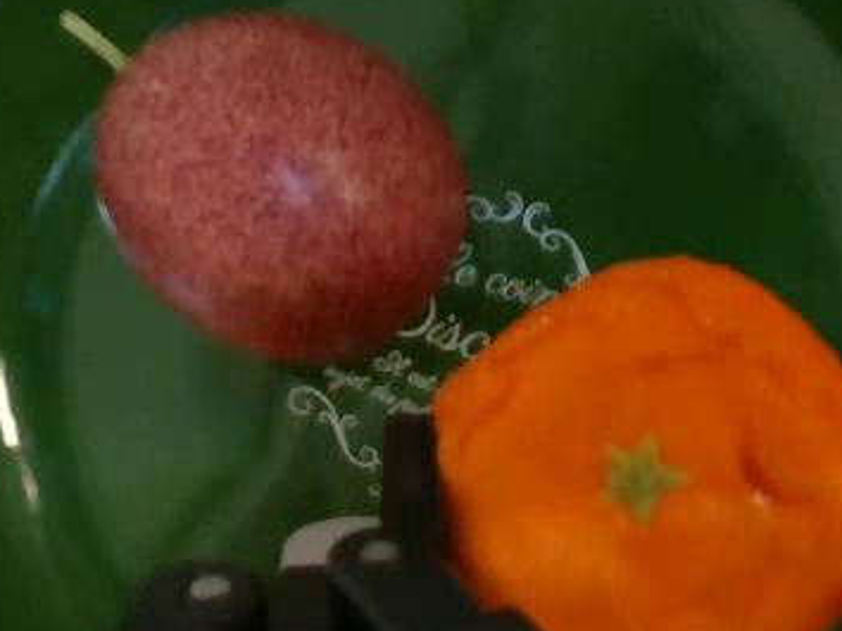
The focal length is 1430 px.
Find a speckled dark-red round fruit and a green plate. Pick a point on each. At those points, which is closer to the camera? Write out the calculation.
Speckled dark-red round fruit: at (277, 175), depth ≈ 22.7 cm
Green plate: at (764, 22), depth ≈ 27.0 cm
Depths: 22.7 < 27.0
Answer: speckled dark-red round fruit
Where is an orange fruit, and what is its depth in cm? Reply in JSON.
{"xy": [669, 477], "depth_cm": 15.6}
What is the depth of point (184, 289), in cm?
23.5
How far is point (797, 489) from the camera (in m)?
0.156
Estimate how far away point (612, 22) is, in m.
0.278
